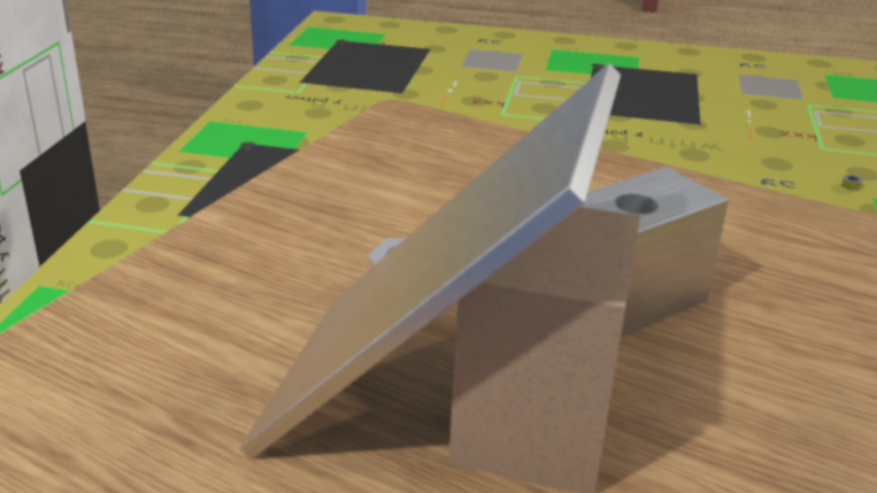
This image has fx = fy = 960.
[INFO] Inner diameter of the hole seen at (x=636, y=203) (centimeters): 1.8
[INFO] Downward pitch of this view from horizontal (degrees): 31
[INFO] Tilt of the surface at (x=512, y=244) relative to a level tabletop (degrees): 90
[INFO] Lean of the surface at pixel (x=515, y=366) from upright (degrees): 0
